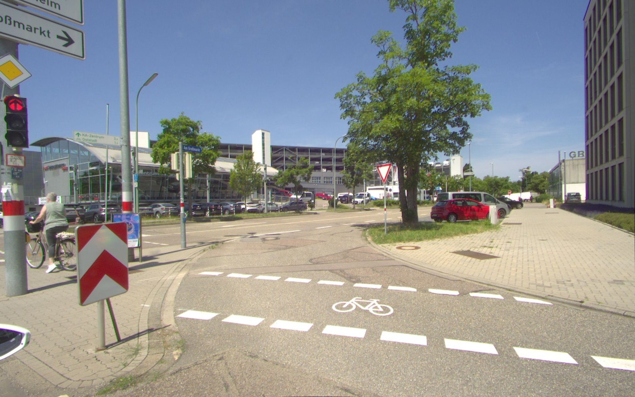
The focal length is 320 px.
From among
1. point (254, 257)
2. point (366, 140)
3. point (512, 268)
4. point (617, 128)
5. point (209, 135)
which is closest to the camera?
point (512, 268)

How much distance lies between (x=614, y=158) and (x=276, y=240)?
33583 millimetres

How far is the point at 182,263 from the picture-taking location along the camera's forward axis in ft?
27.5

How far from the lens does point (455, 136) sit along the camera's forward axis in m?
15.9

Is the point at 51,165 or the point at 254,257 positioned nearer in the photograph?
the point at 254,257

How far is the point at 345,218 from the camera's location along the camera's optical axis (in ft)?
94.5

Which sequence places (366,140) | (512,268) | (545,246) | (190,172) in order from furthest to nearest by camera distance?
(366,140) > (190,172) > (545,246) > (512,268)

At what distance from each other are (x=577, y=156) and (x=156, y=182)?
7648 centimetres

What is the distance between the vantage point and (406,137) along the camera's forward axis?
13.6 metres

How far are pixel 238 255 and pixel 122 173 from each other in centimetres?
4014

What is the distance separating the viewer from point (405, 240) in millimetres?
11756

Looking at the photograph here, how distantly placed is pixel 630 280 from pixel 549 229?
9164 millimetres

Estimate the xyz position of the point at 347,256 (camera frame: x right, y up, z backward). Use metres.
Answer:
(0.85, -1.45, -9.53)

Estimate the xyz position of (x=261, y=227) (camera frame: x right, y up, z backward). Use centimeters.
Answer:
(-346, -133, -1975)

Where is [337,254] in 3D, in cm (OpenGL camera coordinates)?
(59, -144, -982)

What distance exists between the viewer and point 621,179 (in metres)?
27.4

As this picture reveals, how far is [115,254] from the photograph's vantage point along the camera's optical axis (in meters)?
3.45

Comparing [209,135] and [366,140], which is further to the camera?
[209,135]

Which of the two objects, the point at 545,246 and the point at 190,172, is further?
the point at 190,172

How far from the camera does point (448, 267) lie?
7.78 metres

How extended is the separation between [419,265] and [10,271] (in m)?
9.66

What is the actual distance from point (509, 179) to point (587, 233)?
212ft

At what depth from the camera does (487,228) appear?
15.1 metres
